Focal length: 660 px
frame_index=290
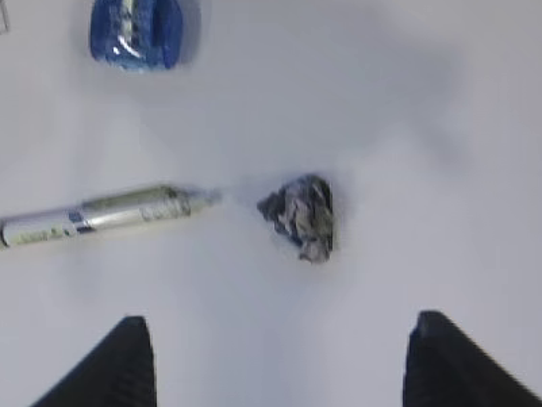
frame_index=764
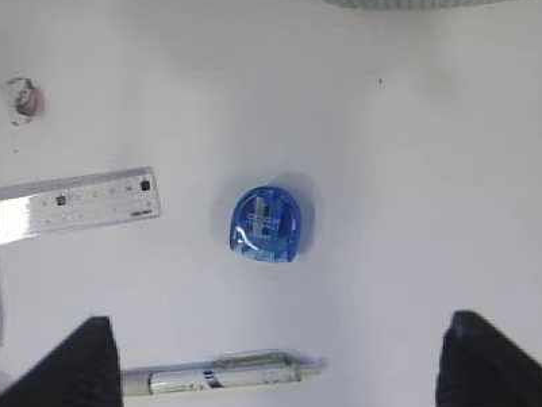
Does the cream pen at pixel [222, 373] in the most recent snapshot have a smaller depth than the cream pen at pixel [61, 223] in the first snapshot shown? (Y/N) N
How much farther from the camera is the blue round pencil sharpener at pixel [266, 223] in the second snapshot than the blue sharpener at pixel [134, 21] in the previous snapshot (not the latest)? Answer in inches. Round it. 3 in
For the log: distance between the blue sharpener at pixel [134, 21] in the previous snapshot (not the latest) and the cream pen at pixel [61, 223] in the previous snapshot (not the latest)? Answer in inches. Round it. 4 in
